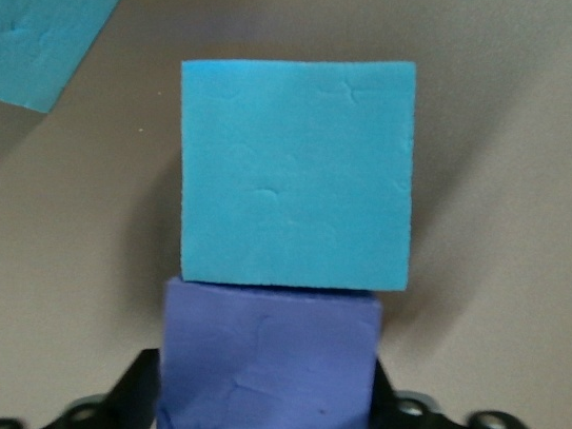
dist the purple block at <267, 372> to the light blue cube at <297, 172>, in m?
0.053 m.

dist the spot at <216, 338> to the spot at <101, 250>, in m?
0.088 m.

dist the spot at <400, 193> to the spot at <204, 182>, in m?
0.050 m.

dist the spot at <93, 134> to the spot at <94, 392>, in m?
0.111 m.

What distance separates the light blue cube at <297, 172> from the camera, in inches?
4.1 in.

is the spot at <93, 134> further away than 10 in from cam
No.

